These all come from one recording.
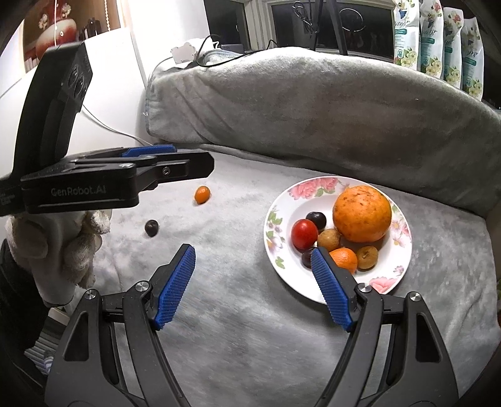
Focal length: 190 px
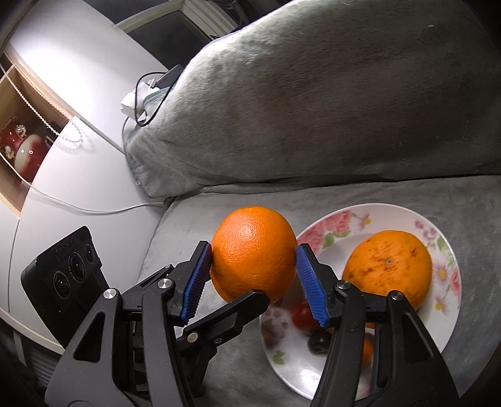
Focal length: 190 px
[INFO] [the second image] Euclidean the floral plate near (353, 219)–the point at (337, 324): 0.123 m
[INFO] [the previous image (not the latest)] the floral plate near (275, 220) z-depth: 0.224 m
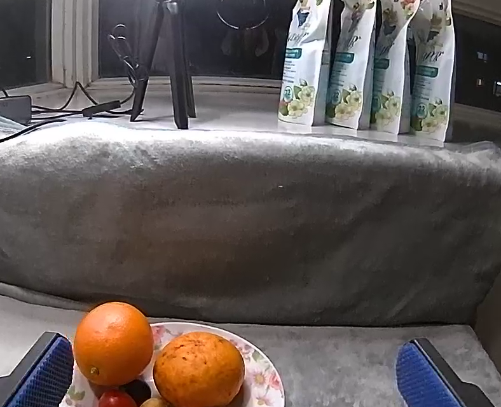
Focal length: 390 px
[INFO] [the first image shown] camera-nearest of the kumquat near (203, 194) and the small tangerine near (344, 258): The small tangerine
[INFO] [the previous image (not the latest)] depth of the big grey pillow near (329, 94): 0.119 m
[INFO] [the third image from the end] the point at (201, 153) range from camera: 0.126 m
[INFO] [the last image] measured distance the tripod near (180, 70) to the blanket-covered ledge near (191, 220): 0.190 m
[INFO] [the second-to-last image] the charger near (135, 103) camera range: 0.266 m
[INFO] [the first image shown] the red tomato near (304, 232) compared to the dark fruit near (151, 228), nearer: The red tomato
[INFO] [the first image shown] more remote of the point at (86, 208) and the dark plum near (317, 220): The dark plum near (317, 220)
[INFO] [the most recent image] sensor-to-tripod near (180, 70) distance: 0.440 m
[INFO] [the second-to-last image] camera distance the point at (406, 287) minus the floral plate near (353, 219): -0.082 m
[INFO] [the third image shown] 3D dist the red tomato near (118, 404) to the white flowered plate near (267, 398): 0.118 m
